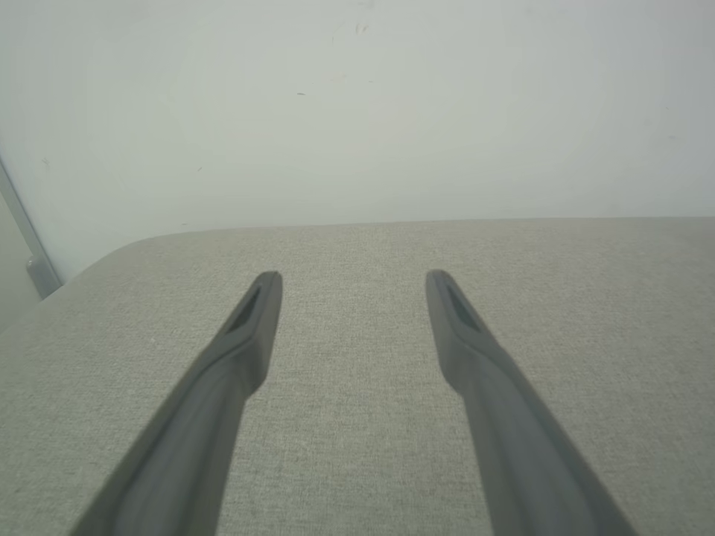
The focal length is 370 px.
Which one's nearer, the spot at pixel <361, 192> or the spot at pixel <617, 390>?
Of the spot at pixel <617, 390> and the spot at pixel <361, 192>, the one nearer the lens is the spot at pixel <617, 390>.
Which is the closer of the two, the spot at pixel <68, 455> or the spot at pixel <148, 337>?
Of the spot at pixel <68, 455> and the spot at pixel <148, 337>, the lower depth value goes to the spot at pixel <68, 455>.
From the viewpoint of this shot, is the spot at pixel <366, 142> under 950 mm away?
Yes.
Estimate the true distance between the spot at pixel <68, 455> and the spot at pixel <366, 142>.
From the spot at pixel <68, 455> to the spot at pixel <366, 142> it is 569 mm.
What distance separates the spot at pixel <547, 88> from the camera?
The z-distance from the camera to the spot at pixel <547, 88> is 579 mm.
